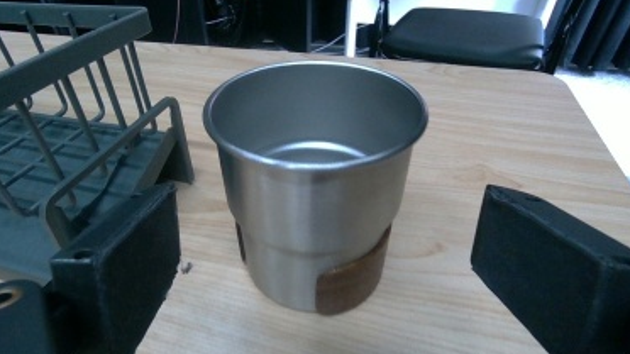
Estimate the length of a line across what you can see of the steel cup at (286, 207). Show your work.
True size ≈ 10.5 cm
Edges: (261, 292), (331, 62)
Apparent size = √((331 − 261)² + (292 − 62)²) = 240 px
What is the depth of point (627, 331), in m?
0.063
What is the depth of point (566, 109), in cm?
28.9
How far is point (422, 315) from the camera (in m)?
0.157
